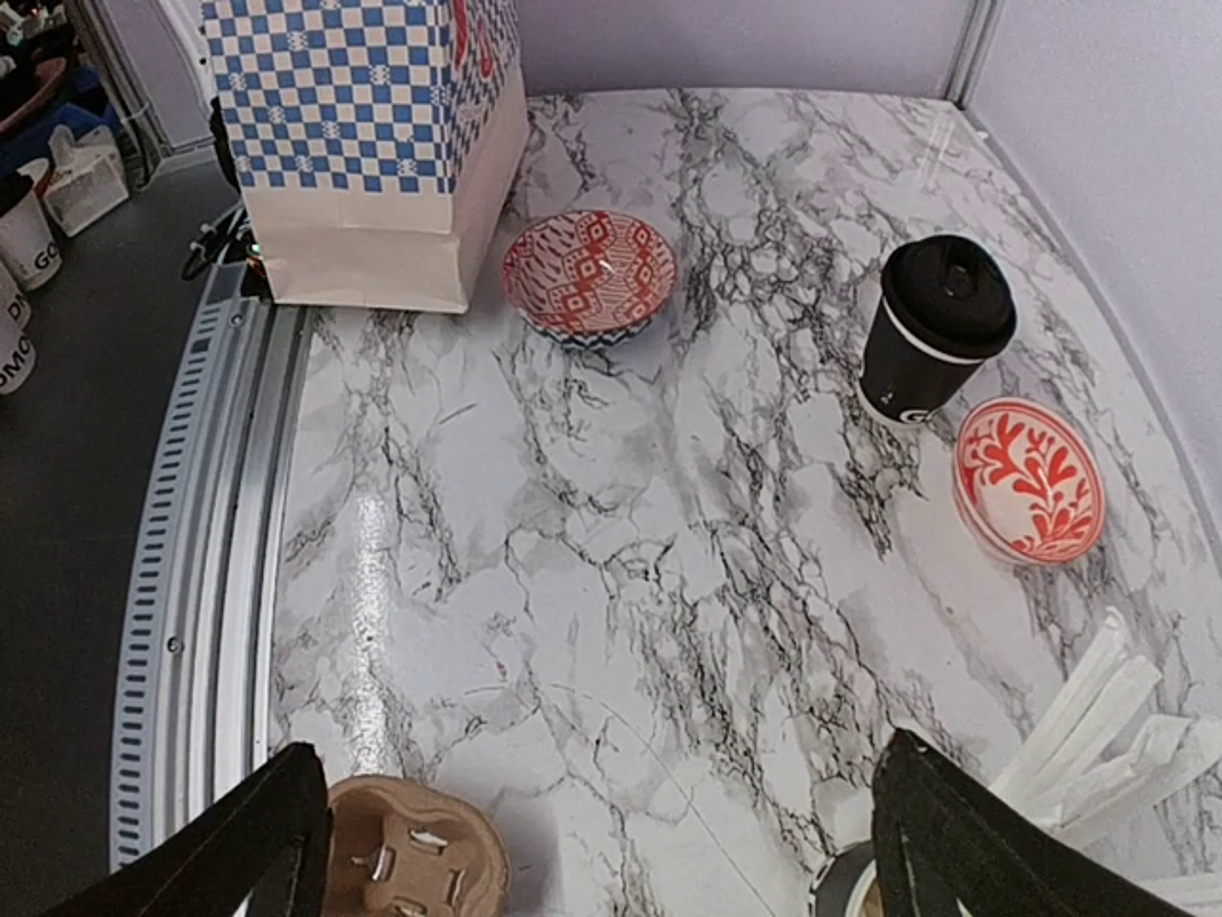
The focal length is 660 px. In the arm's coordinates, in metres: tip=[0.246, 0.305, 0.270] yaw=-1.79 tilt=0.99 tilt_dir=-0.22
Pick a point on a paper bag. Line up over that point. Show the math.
Paper bag: at (375, 113)
Where the gripper would land: (599, 802)
Gap right in the image ~ -0.124 m
Gap up in the image ~ 0.330 m
Image right, in the arm's axes = (cos(yaw), sin(yaw)) = (cos(-1.79), sin(-1.79)) = (-0.217, -0.976)
Image up, in the arm's axes = (-sin(yaw), cos(yaw)) = (0.976, -0.217)
Move = gap right * image right + gap up * image up = -0.124 * (-0.217, -0.976) + 0.330 * (0.976, -0.217) = (0.349, 0.049) m
Target = tip + move = (0.246, 0.305) + (0.349, 0.049) = (0.595, 0.354) m
Length of the move = sqrt(0.349**2 + 0.049**2) = 0.352 m
Lined up already (within 0.02 m)? 0.352 >= 0.02, so no
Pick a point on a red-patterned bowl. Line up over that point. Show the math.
Red-patterned bowl: at (587, 276)
Where the gripper would land: (599, 802)
Gap right in the image ~ -0.006 m
Gap up in the image ~ 0.357 m
Image right, in the arm's axes = (cos(yaw), sin(yaw)) = (cos(-1.79), sin(-1.79)) = (-0.217, -0.976)
Image up, in the arm's axes = (-sin(yaw), cos(yaw)) = (0.976, -0.217)
Move = gap right * image right + gap up * image up = -0.006 * (-0.217, -0.976) + 0.357 * (0.976, -0.217) = (0.350, -0.072) m
Target = tip + move = (0.246, 0.305) + (0.350, -0.072) = (0.596, 0.233) m
Length of the move = sqrt(0.350**2 + (-0.072)**2) = 0.357 m
Lined up already (within 0.02 m)? 0.357 >= 0.02, so no
